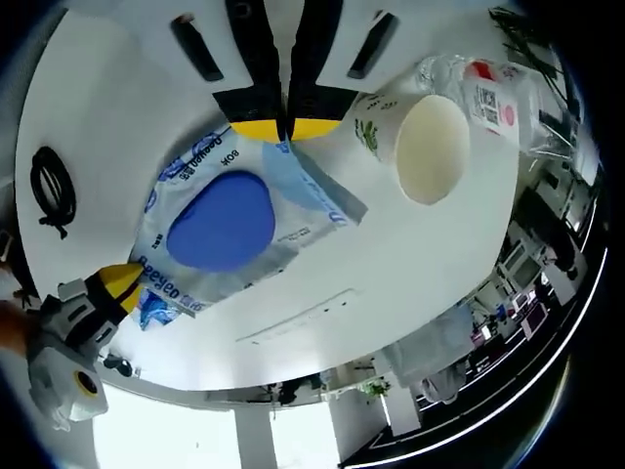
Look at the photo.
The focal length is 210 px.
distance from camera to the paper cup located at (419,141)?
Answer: 0.095 m
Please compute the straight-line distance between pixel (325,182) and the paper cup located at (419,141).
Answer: 0.070 m
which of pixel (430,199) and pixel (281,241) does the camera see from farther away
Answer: pixel (281,241)
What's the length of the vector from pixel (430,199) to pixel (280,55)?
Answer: 0.149 m
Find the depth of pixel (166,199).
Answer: 0.140 m
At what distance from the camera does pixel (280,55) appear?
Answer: 0.113 m
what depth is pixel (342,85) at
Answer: 0.060 m
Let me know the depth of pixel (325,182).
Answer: 0.141 m
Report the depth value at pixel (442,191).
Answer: 0.115 m
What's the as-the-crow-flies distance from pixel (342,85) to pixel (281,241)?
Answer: 0.136 m
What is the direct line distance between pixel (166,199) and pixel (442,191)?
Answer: 0.206 m
